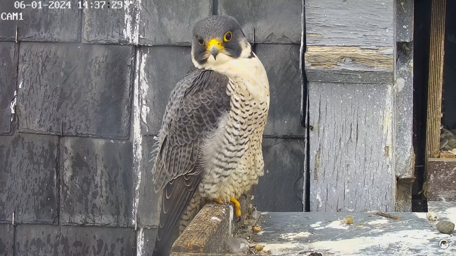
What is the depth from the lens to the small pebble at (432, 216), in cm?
223.6
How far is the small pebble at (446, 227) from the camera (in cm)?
206.2
